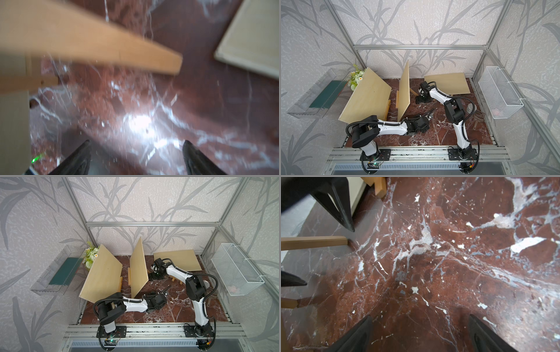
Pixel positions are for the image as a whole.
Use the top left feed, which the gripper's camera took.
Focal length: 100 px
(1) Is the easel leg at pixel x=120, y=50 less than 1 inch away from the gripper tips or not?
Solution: Nope.
